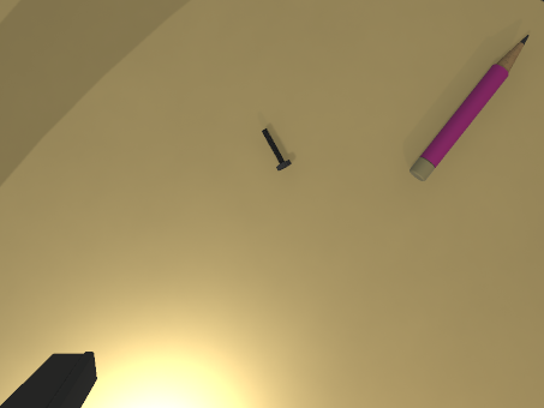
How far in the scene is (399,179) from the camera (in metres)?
0.375

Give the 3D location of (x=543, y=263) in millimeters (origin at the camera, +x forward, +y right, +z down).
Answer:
(365, 208, 45)

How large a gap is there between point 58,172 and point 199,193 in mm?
117

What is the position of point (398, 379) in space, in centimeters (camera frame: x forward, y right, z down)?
(37.2, 9.7, 13.5)

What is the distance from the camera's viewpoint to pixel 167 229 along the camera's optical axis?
0.389 metres

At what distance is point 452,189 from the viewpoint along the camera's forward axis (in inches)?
14.63

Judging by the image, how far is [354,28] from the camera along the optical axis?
14.98 inches

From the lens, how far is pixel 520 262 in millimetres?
366

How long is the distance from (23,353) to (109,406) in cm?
8.1

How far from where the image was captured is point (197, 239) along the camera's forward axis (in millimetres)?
387

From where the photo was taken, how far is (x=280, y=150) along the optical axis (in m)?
0.383

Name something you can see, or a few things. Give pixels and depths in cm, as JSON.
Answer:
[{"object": "bolt", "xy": [275, 151], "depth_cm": 37.6}, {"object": "marker", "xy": [465, 114], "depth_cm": 35.8}]

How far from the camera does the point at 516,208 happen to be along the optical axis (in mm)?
367
